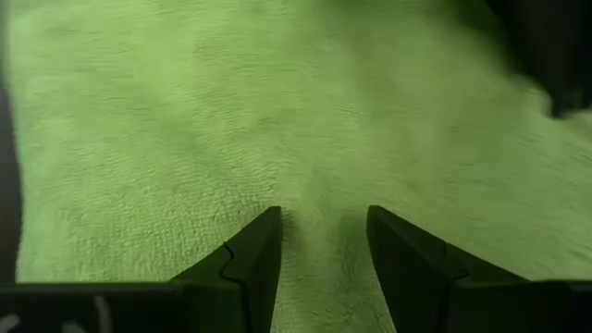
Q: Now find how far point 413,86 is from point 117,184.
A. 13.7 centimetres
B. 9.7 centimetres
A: A
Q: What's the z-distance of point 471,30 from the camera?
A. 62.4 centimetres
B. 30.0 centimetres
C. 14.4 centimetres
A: C
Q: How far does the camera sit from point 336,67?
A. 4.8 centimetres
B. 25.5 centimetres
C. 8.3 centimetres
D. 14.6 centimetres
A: D
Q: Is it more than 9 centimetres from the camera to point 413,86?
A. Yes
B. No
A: A
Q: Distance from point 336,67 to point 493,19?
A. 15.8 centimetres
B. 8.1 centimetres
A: B
